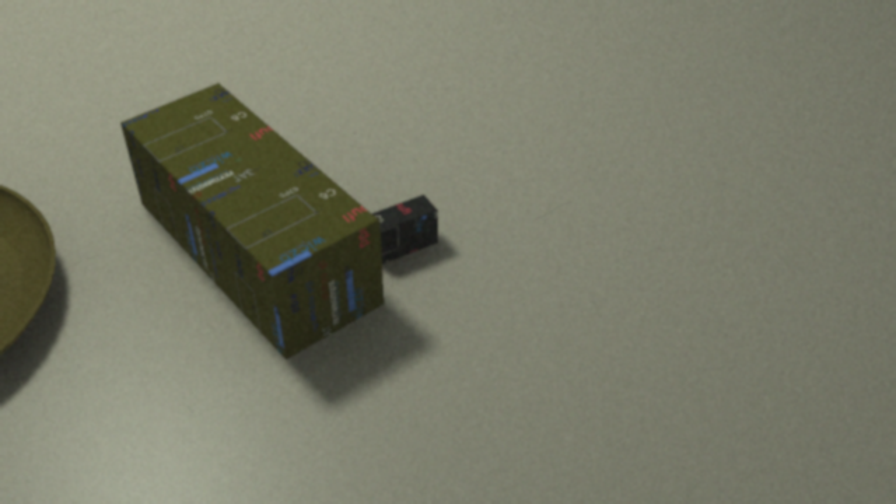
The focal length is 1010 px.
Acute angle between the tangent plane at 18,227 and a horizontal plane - 33 degrees
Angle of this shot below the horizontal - 43 degrees
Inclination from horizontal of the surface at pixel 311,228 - 0 degrees
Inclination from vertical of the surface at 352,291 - 0 degrees
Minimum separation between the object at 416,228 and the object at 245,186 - 21 millimeters
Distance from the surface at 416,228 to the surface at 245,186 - 138 millimeters
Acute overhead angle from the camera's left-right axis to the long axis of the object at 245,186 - 50 degrees
